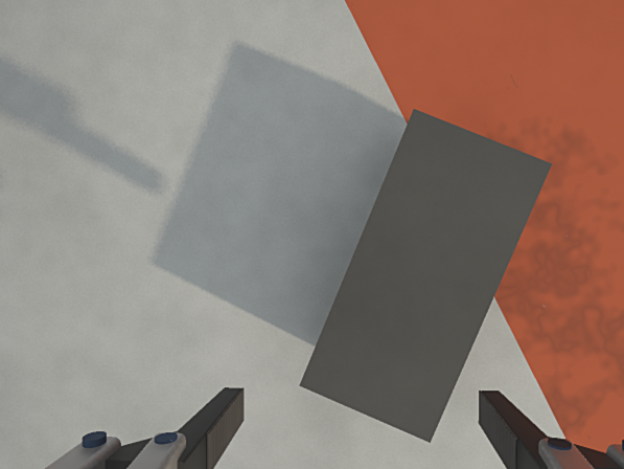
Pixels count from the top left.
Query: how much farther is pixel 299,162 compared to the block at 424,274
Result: Looks like 2.3 in.
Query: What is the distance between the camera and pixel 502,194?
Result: Its depth is about 6.3 in.
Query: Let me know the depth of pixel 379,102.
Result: 8.5 in.
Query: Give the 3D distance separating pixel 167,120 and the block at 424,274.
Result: Close to 5.9 in.
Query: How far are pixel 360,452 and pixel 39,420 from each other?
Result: About 6.6 in.
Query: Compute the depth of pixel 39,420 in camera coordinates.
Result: That's 9.7 in.
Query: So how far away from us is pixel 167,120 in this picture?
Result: Pixel 167,120 sits about 9.1 in away.
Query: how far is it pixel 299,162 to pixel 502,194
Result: I get 3.9 in.
